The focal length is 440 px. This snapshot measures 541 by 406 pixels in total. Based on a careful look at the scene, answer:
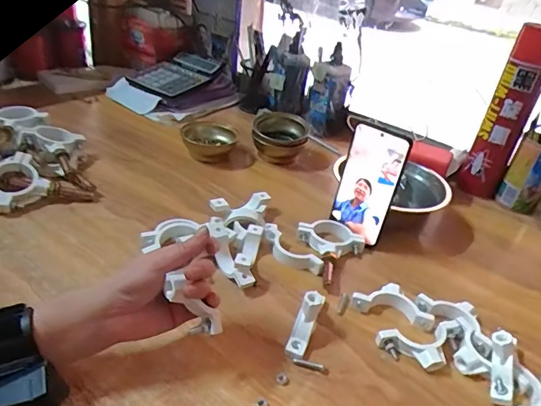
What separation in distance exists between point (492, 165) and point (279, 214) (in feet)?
1.22

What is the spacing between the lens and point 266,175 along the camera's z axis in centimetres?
74.2

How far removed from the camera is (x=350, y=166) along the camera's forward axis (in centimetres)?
58.2

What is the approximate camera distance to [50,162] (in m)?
0.65

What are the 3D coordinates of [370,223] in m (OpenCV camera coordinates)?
(0.133, 0.027, 0.587)

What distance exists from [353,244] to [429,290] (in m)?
0.11

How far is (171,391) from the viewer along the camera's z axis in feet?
1.26

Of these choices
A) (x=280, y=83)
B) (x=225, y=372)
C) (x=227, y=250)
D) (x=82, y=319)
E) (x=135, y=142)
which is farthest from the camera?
(x=280, y=83)

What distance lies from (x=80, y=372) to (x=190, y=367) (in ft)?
0.31

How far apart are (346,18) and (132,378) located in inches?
26.32

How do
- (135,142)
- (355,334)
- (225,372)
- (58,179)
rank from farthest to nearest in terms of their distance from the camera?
(135,142), (58,179), (355,334), (225,372)

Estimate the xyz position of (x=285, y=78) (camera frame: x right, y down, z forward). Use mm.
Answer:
(30, -245, 869)

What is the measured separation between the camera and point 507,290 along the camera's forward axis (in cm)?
58.2

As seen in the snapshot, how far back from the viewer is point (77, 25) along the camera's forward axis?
100.1 centimetres

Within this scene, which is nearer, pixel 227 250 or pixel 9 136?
pixel 227 250

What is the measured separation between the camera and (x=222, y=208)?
593mm

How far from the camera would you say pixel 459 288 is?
0.56 metres

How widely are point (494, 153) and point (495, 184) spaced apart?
59 mm

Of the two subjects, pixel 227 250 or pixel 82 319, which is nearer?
pixel 82 319

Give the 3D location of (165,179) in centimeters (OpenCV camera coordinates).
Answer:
(-16.7, -3.8, 70.3)

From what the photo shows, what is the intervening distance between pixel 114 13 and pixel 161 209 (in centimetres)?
61.7

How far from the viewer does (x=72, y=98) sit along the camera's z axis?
3.039 ft

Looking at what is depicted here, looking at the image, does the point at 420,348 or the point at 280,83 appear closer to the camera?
the point at 420,348
